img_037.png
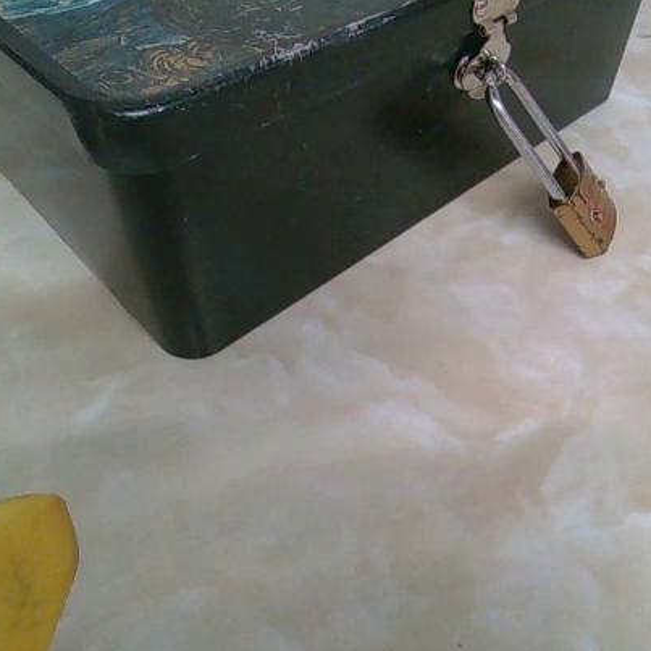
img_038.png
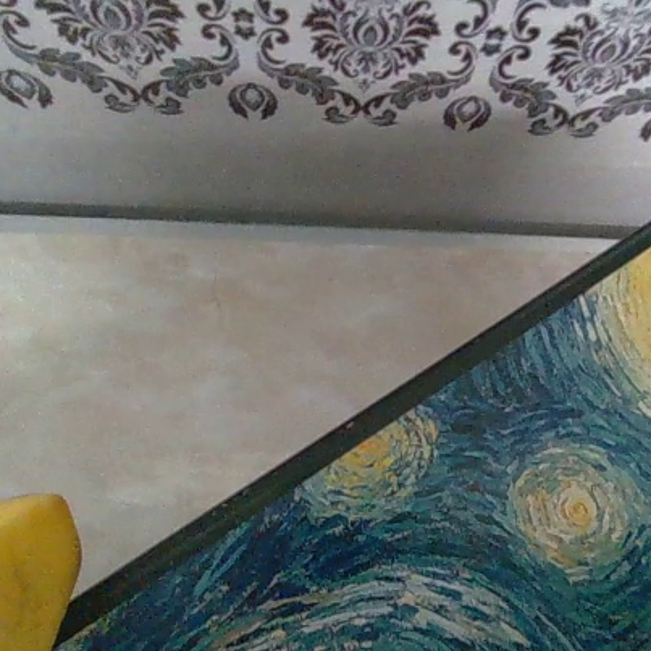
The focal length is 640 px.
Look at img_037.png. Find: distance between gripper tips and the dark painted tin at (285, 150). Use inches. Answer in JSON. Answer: {"result_in": 4.1}
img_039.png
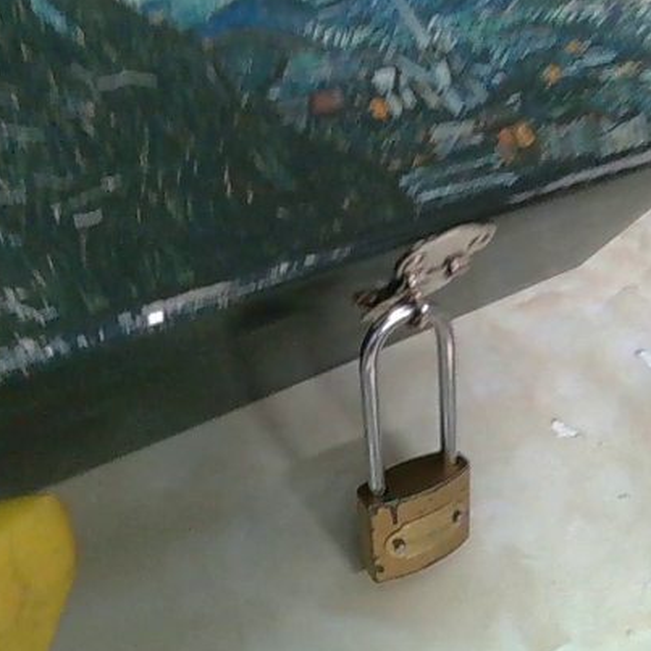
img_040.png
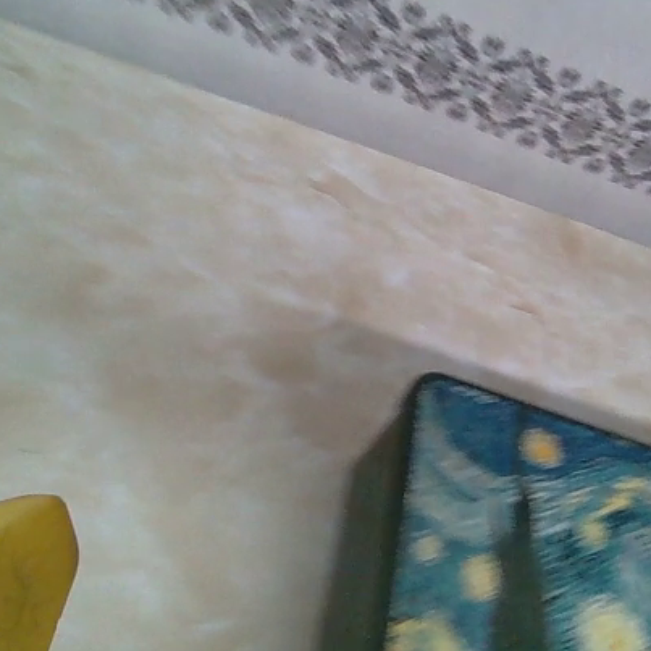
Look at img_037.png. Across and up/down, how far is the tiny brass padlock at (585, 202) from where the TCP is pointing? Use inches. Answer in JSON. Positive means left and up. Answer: {"left_in": -2.6, "up_in": 0.2}
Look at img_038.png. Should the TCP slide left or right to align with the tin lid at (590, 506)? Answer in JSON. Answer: {"result": "right"}
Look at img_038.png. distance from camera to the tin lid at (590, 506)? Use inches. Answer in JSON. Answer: {"result_in": 4.0}
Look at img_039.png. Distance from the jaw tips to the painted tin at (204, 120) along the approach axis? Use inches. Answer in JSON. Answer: {"result_in": 1.5}
